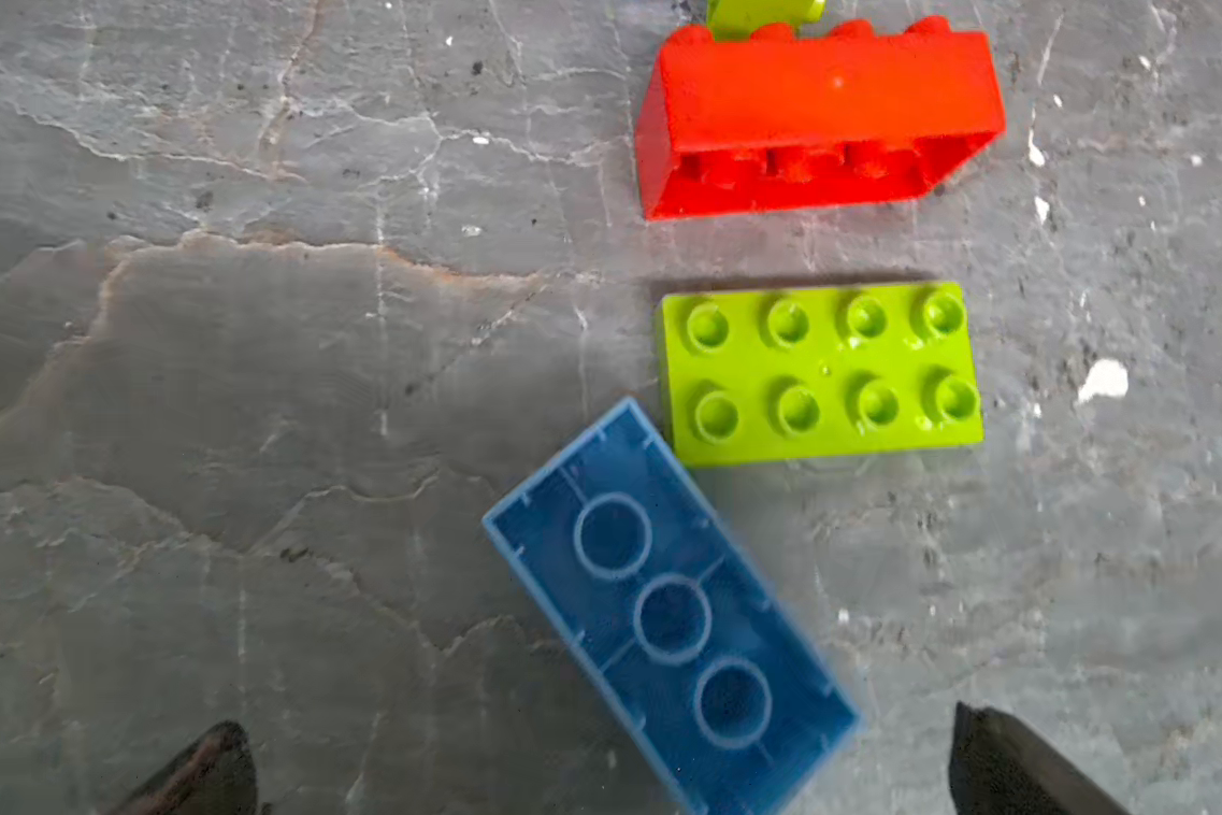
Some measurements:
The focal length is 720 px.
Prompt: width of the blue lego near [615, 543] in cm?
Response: 3.1

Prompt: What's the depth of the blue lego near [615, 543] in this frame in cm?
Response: 12.3

